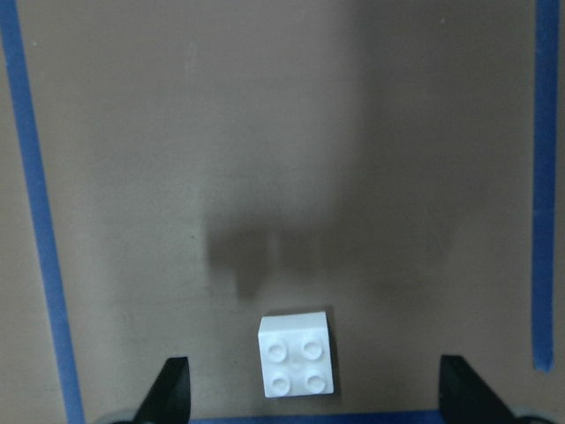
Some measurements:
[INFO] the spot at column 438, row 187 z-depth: 181 mm.
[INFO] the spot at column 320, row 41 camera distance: 173 mm.
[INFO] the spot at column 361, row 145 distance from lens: 180 mm.
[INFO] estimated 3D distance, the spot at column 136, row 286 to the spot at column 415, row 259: 132 mm.
